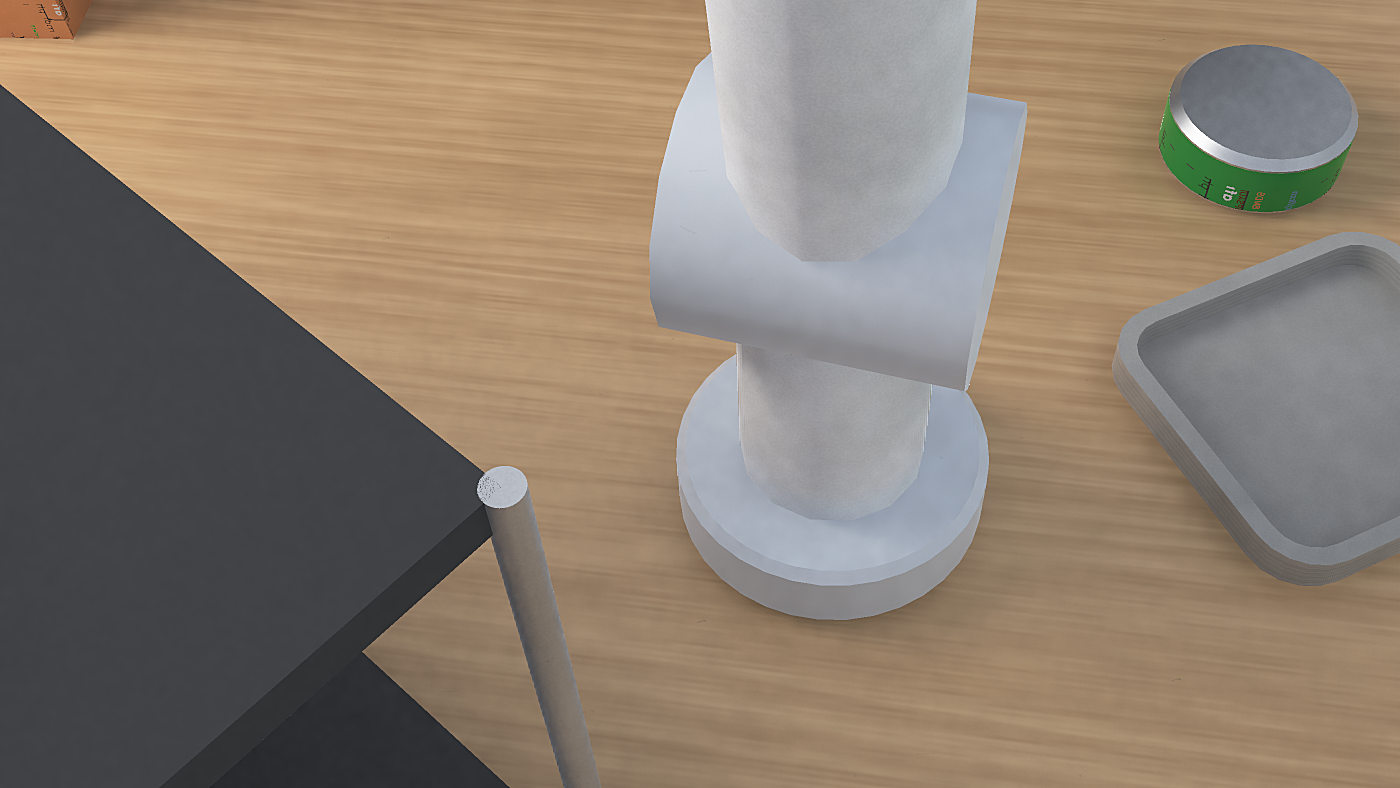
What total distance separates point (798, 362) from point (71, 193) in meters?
0.23

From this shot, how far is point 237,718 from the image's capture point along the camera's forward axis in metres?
0.31

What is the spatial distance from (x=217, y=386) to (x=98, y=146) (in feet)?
1.59

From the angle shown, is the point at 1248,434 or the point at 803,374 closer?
the point at 803,374

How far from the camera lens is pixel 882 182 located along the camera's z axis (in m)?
0.43

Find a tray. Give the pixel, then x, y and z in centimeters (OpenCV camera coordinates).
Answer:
[1283,403], at (24.7, 0.4, 65.3)

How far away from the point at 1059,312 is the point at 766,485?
0.598 feet

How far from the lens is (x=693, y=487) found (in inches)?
23.74

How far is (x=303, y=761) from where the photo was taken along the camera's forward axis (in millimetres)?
565

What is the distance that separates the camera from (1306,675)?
0.58 metres

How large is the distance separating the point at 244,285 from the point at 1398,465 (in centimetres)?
47.6

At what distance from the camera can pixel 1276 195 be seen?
70.6 centimetres

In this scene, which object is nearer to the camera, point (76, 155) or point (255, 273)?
point (76, 155)

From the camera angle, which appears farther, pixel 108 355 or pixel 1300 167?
pixel 1300 167

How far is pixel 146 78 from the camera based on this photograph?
811mm

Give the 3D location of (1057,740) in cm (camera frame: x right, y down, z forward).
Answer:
(13.2, 12.8, 57.1)

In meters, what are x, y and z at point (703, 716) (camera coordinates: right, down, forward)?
(0.001, 0.122, 0.583)

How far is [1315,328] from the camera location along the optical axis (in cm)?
67.6
